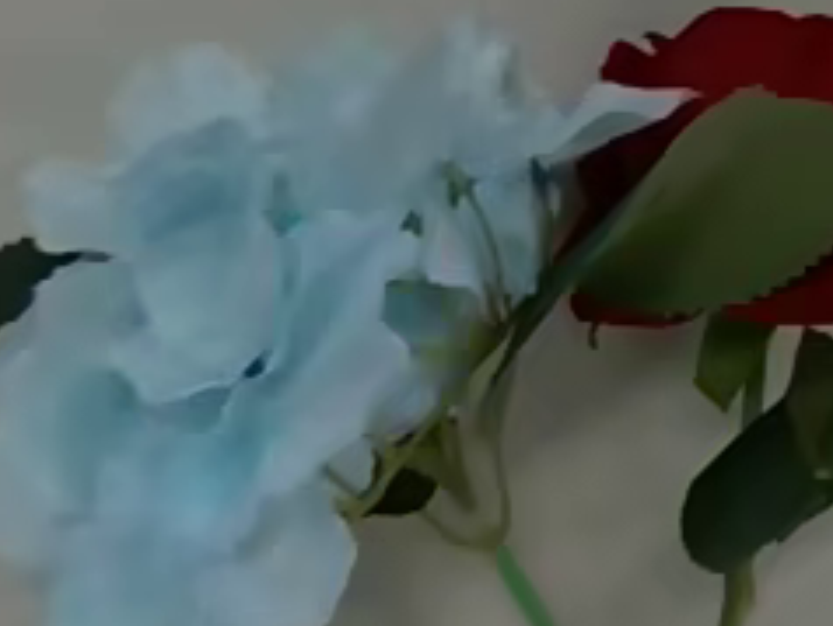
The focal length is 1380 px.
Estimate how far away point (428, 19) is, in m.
0.341
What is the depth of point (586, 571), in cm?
34.7
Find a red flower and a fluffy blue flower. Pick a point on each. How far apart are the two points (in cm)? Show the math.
Red flower: at (715, 57), depth: about 30.3 cm
Fluffy blue flower: at (183, 445), depth: about 25.8 cm
Difference in the image plane: about 13.7 cm
Depth difference = 30.3 - 25.8 = 4.5 cm
Total distance = sqrt(difference in the image plane^2 + depth difference^2) = sqrt(13.7^2 + 4.5^2) = 14.4 cm
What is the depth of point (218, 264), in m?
0.258
